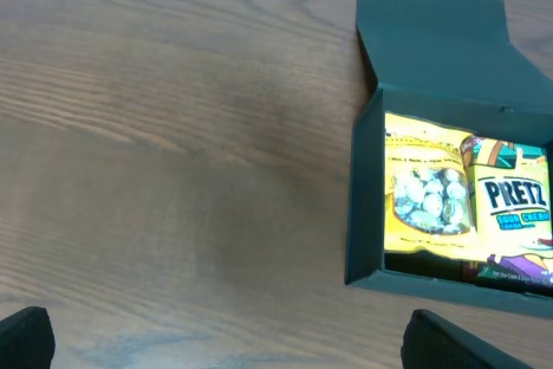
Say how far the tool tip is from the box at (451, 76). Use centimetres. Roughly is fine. 42 centimeters
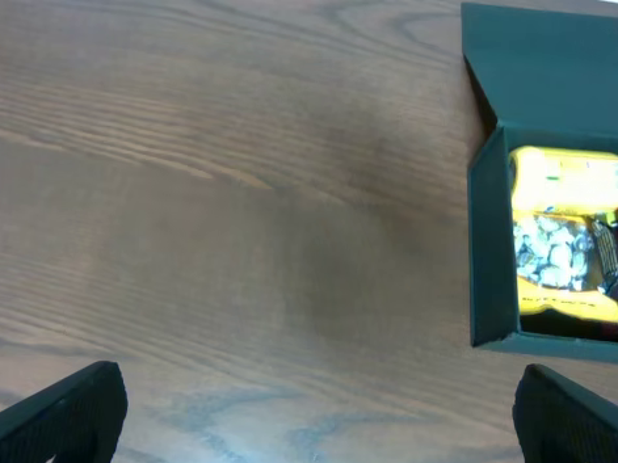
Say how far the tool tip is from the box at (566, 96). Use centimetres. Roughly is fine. 44 centimeters
